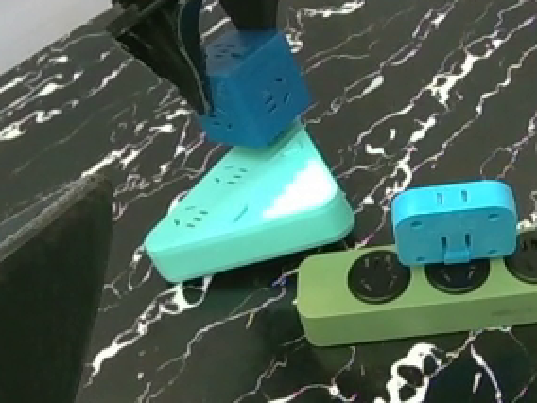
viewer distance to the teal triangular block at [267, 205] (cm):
47
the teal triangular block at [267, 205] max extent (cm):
13
